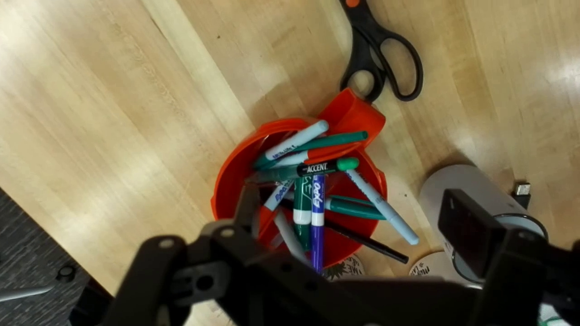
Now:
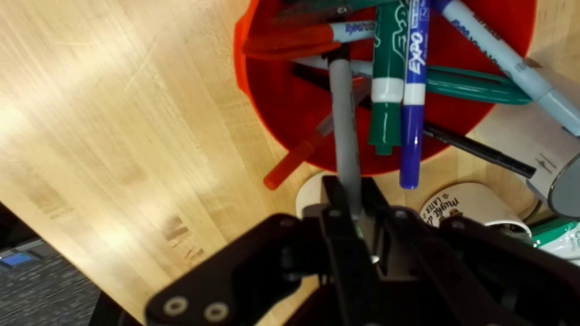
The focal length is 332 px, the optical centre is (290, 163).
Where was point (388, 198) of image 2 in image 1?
[379, 269]
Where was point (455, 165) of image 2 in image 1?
[425, 238]
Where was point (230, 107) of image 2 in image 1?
hidden
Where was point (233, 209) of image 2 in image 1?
hidden
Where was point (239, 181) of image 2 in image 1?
hidden
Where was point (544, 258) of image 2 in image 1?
on the gripper
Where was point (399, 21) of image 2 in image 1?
[306, 177]
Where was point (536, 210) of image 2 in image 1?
hidden
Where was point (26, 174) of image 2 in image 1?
[120, 271]
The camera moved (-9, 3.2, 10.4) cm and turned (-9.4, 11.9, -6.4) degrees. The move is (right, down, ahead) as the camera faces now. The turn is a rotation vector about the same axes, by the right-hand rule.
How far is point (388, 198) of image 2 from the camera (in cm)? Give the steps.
Same point in image 1: (379, 269)
Lens distortion: small
Without the rotation = (379, 269) rotated by (9.4, -11.9, 6.4) degrees = (298, 214)
Shift in x = 298 - 388 = -90 px
Pixels from centre = 298 - 290 = 8 px
Depth = (focal length * move right - pixels from centre * move ahead) / shift = (332 * (-9) - 8 * 10.4) / (-90) = (-2988 - 83.2) / (-90) = -3071.2 / (-90) = 34.1 cm
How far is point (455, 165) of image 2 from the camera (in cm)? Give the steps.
Same point in image 1: (425, 238)
Lens distortion: small
Without the rotation = (425, 238) rotated by (9.4, -11.9, 6.4) degrees = (342, 189)
Shift in x = 342 - 455 = -113 px
Pixels from centre = 342 - 290 = 52 px
Depth = (focal length * move right - pixels from centre * move ahead) / shift = (332 * (-9) - 52 * 10.4) / (-113) = (-2988 - 540.8) / (-113) = -3528.8 / (-113) = 31.2 cm
